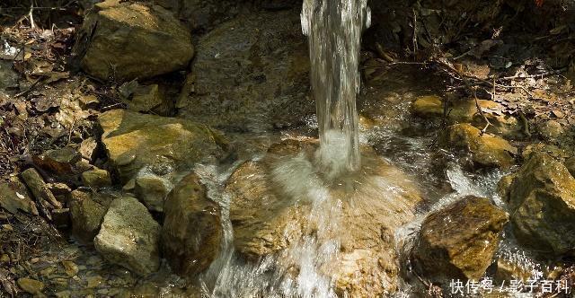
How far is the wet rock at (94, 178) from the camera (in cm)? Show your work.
Edges: (81, 179), (111, 179)
Actual size: about 21.6 cm
Apparent size = 111 - 81 = 30 px
Focal length: about 530 px
Depth = focal length * actual size / apparent size = 530 * 21.6 / 30 = 381.6 cm
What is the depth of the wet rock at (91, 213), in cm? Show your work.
Edges: (86, 190), (86, 243)
Actual size: about 35.0 cm
Apparent size = 243 - 190 = 53 px
Depth = focal length * actual size / apparent size = 530 * 35.0 / 53 = 350.0 cm
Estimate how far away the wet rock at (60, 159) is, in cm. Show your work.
Edges: (34, 163), (81, 158)
Actual size: about 34.2 cm
Apparent size = sqrt((81 - 34)^2 + (163 - 158)^2) = 47 px
Depth = focal length * actual size / apparent size = 530 * 34.2 / 47 = 385.7 cm
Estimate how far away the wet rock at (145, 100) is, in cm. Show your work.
Edges: (128, 101), (168, 101)
Actual size: about 35.7 cm
Apparent size = 168 - 128 = 40 px
Depth = focal length * actual size / apparent size = 530 * 35.7 / 40 = 473.0 cm
